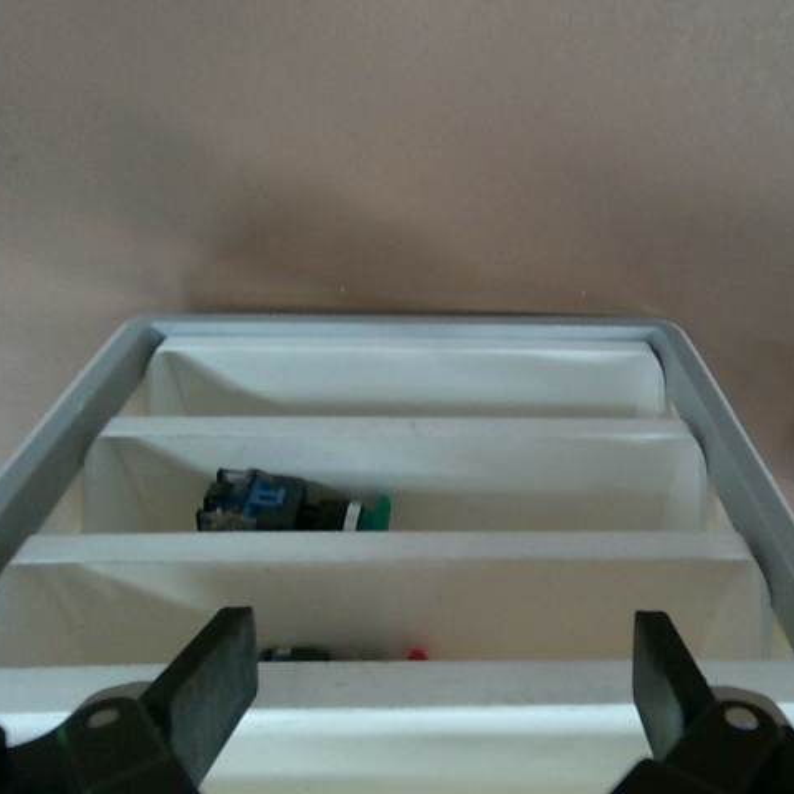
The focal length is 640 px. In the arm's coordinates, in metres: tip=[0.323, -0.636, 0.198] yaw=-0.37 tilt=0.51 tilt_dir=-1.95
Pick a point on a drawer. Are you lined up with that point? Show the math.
Drawer: at (449, 713)
Spot straight below the gripper: (464, 300)
Offset right in the picture ≈ 0.002 m
Offset up in the picture ≈ -0.007 m
Picture right, in the arm's axes = (cos(yaw), sin(yaw)) = (cos(-0.37), sin(-0.37)) = (0.932, -0.362)
Picture up, in the arm's axes = (-sin(yaw), cos(yaw)) = (0.362, 0.932)
Move = offset right * picture right + offset up * picture up = 0.002 * (0.932, -0.362) + (-0.007) * (0.362, 0.932) = (-0.001, -0.007) m
Target = tip + move = (0.323, -0.636) + (-0.001, -0.007) = (0.322, -0.643) m
Length of the move = sqrt((-0.001)^2 + (-0.007)^2) = 0.007 m
Lined up (within 0.02 m)? 0.007 < 0.02, so yes
